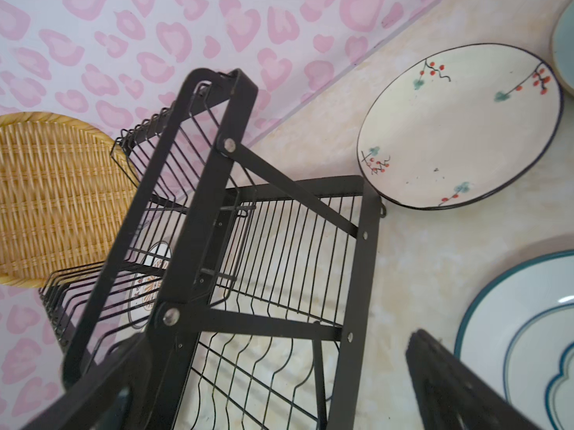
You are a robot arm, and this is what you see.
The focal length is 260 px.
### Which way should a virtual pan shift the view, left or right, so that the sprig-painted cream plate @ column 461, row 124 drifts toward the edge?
left

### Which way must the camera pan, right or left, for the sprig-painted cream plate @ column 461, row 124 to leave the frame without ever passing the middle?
left

